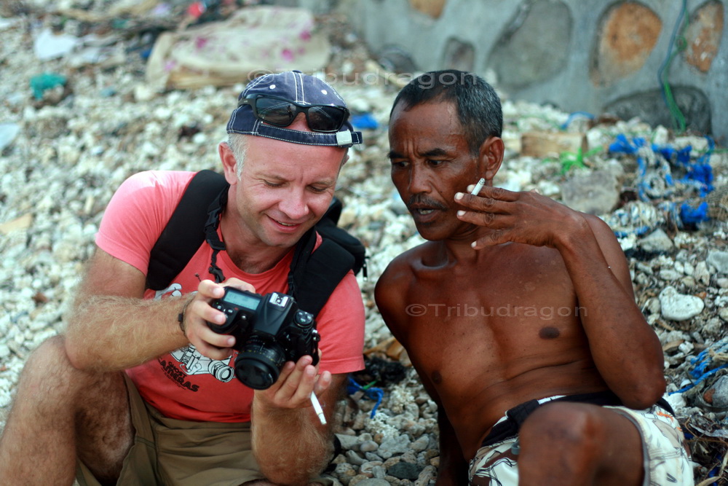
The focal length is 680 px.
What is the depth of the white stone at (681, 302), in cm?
351.2
